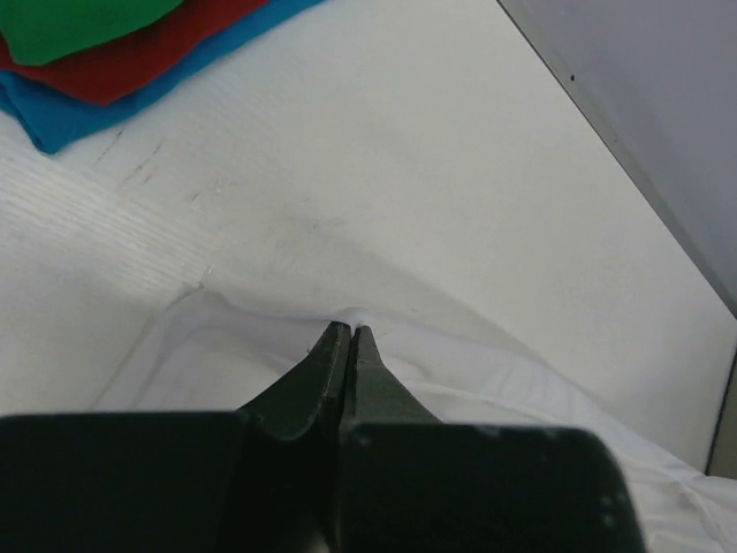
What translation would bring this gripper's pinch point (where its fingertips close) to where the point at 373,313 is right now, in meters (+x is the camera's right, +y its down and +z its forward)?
(0.010, 0.003, 0.134)

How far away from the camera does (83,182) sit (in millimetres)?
200

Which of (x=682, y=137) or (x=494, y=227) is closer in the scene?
(x=494, y=227)

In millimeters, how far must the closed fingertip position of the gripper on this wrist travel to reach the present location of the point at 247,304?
109

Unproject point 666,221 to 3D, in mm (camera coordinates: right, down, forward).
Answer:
(330, -66, 493)

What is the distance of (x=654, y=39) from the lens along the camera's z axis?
1.157 ft

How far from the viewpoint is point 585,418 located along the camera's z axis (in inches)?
16.02

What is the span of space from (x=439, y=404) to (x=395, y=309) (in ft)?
0.254

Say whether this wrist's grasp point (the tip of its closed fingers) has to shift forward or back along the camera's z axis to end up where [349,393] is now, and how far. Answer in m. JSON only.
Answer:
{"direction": "back", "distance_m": 0.059}

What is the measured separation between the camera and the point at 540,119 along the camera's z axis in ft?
1.214

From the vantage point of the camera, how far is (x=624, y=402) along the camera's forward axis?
1.479ft

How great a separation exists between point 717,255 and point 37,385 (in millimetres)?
683

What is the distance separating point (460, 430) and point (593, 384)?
1.465ft

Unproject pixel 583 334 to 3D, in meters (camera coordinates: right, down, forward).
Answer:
(0.197, 0.048, 0.409)

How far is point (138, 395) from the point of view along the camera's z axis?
0.214 meters

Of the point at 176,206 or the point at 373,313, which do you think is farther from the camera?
the point at 373,313

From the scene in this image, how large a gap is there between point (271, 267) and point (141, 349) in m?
0.076

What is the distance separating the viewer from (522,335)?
362 mm

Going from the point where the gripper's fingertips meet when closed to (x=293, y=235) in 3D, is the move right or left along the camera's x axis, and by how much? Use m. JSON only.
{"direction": "left", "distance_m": 0.036}

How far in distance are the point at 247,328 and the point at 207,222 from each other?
0.059 metres

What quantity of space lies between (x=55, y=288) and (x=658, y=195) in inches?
21.41

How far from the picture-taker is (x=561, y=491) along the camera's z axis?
0.030 metres

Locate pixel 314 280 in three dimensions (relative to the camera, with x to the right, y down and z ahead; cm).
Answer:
(-3.0, -0.1, 26.2)

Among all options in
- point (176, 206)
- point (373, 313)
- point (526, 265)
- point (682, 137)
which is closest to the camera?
point (176, 206)

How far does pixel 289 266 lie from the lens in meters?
0.254

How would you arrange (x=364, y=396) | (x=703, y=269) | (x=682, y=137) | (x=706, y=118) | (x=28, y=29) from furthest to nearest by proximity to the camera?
(x=703, y=269)
(x=682, y=137)
(x=706, y=118)
(x=28, y=29)
(x=364, y=396)

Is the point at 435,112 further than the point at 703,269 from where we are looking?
No
